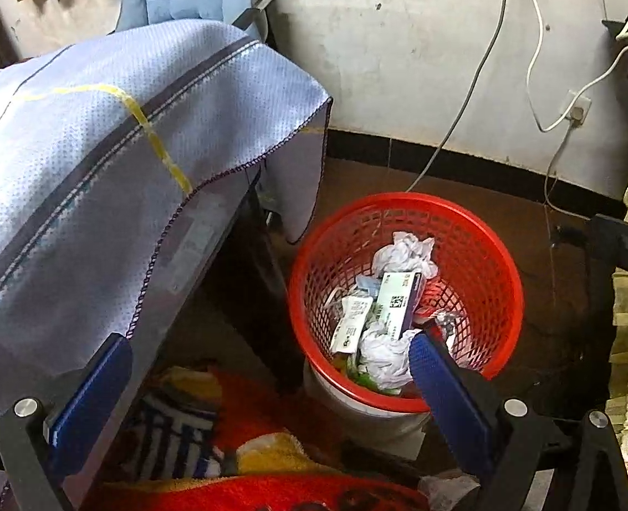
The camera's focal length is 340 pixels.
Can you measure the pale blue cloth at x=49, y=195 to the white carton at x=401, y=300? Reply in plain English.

Around 306 millimetres, point to point.

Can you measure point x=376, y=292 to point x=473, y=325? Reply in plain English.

Around 114 millimetres, point to point.

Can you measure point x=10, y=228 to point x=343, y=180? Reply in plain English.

Around 1090 millimetres, point to point.

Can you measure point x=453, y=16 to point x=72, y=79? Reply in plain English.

Around 865 millimetres, point to point.

